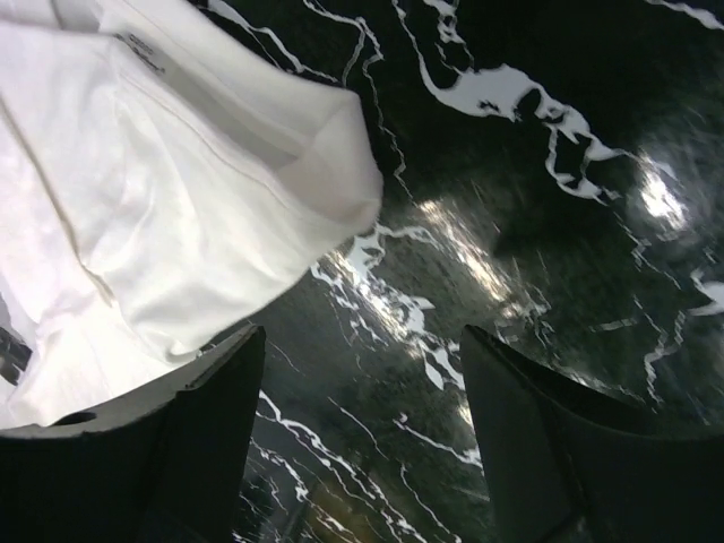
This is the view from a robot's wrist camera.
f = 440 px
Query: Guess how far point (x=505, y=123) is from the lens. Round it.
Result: The camera is 14cm from point (x=505, y=123).
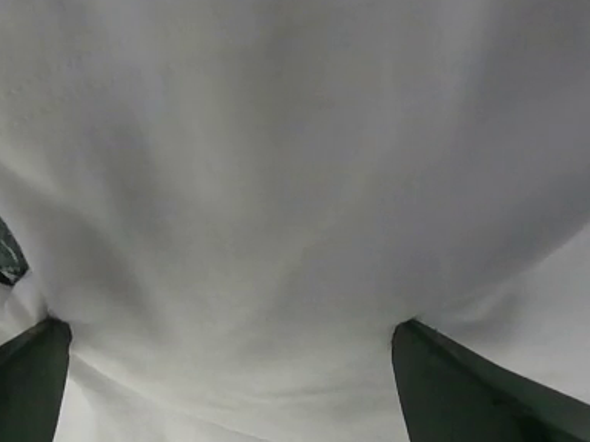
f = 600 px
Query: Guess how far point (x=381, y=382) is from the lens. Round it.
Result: The camera is 15cm from point (x=381, y=382).
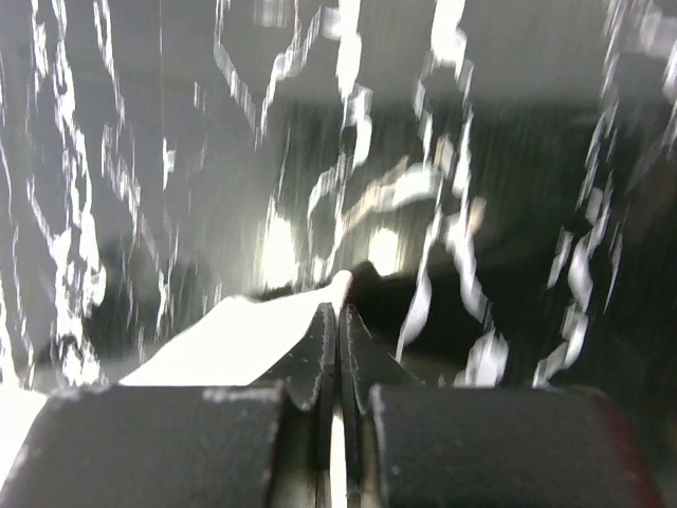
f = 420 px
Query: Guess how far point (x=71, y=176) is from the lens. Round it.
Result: The camera is 23cm from point (x=71, y=176).
